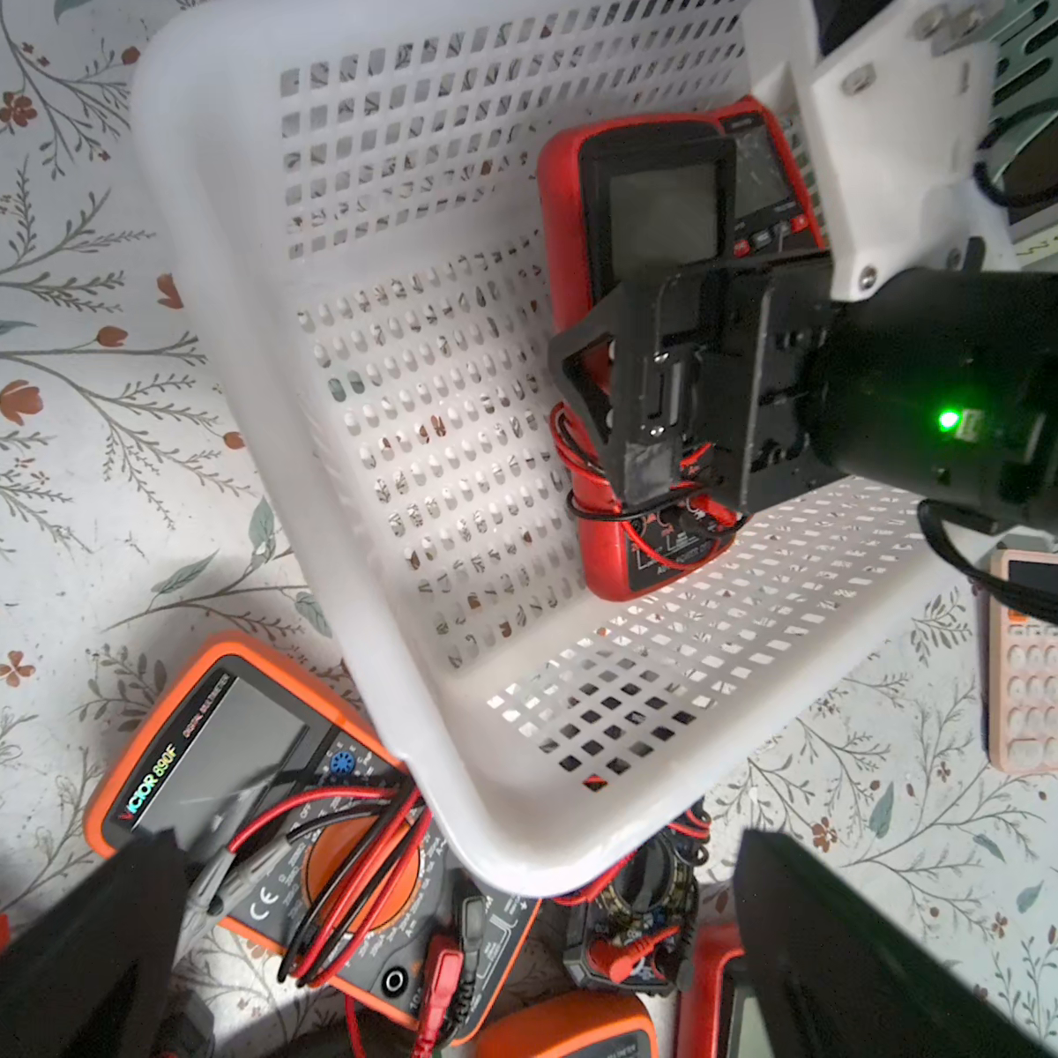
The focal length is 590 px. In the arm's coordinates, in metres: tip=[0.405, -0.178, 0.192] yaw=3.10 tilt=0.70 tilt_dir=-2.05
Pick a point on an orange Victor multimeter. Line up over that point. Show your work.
Orange Victor multimeter: at (249, 736)
Where the gripper would land: (329, 730)
Offset right in the image ≈ -0.028 m
Offset up in the image ≈ 0.000 m
Image right, in the arm's axes = (cos(yaw), sin(yaw)) = (cos(3.10), sin(3.10)) = (-0.999, 0.042)
Image up, in the arm's axes = (-sin(yaw), cos(yaw)) = (-0.042, -0.999)
Move = offset right × image right + offset up × image up = -0.028 × (-0.999, 0.042) + 0.000 × (-0.042, -0.999) = (0.028, -0.001) m
New position = tip + move = (0.405, -0.178) + (0.028, -0.001) = (0.433, -0.179) m
Length of the move = √(0.028² + (-0.001)²) = 0.028 m
Already lined up (within 0.02 m)? 0.028 ≥ 0.02, so no
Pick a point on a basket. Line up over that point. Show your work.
Basket: at (342, 130)
Where the gripper would land: (329, 730)
Offset right in the image ≈ -0.007 m (measured in the arm's xy plane; from this camera angle, the point appears right of the landing spot)
Offset up in the image ≈ 0.195 m
Image right, in the arm's axes = (cos(yaw), sin(yaw)) = (cos(3.10), sin(3.10)) = (-0.999, 0.042)
Image up, in the arm's axes = (-sin(yaw), cos(yaw)) = (-0.042, -0.999)
Move = offset right × image right + offset up × image up = -0.007 × (-0.999, 0.042) + 0.195 × (-0.042, -0.999) = (-0.001, -0.195) m
New position = tip + move = (0.405, -0.178) + (-0.001, -0.195) = (0.404, -0.373) m
Length of the move = √((-0.001)² + (-0.195)²) = 0.195 m
Already lined up (within 0.02 m)? 0.195 ≥ 0.02, so no
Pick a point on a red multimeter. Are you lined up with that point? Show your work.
Red multimeter: at (659, 189)
Where the gripper would land: (329, 730)
Offset right in the image ≈ 0.099 m
Offset up in the image ≈ 0.176 m
Image right, in the arm's axes = (cos(yaw), sin(yaw)) = (cos(3.10), sin(3.10)) = (-0.999, 0.042)
Image up, in the arm's axes = (-sin(yaw), cos(yaw)) = (-0.042, -0.999)
Move = offset right × image right + offset up × image up = 0.099 × (-0.999, 0.042) + 0.176 × (-0.042, -0.999) = (-0.106, -0.172) m
New position = tip + move = (0.405, -0.178) + (-0.106, -0.172) = (0.299, -0.350) m
Length of the move = √((-0.106)² + (-0.172)²) = 0.202 m
Lined up (within 0.02 m)? 0.202 ≥ 0.02, so no
